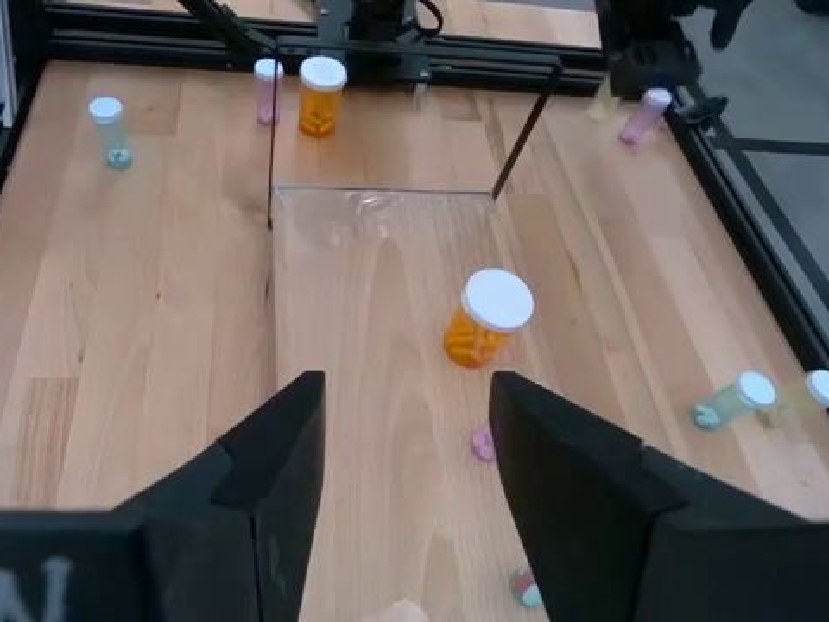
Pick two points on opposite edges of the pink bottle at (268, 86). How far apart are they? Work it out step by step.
Actual size ≈ 6.3 cm
Edges: (268, 59), (268, 123)
Size in the image = 123 − 59 = 64 px
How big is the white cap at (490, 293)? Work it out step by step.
Actual size ≈ 4.6 cm
Edges: (472, 275), (522, 325)
Size in the image = √((522 − 472)² + (325 − 275)²) = 71 px
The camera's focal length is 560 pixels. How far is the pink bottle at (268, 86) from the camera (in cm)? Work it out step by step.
Depth = focal length × actual size / size in the image = 560 × 6.3 / 64 = 55.1 cm
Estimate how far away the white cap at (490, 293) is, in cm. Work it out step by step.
Depth = focal length × actual size / size in the image = 560 × 4.6 / 71 = 36.3 cm
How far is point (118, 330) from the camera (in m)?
0.434
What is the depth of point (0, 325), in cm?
42.4
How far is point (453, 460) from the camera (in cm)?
36.7
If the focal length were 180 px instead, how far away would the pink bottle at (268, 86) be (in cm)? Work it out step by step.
Depth = focal length × actual size / size in the image = 180 × 6.3 / 64 = 17.7 cm
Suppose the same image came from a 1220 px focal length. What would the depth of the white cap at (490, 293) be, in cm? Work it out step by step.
Depth = focal length × actual size / size in the image = 1220 × 4.6 / 71 = 79.0 cm
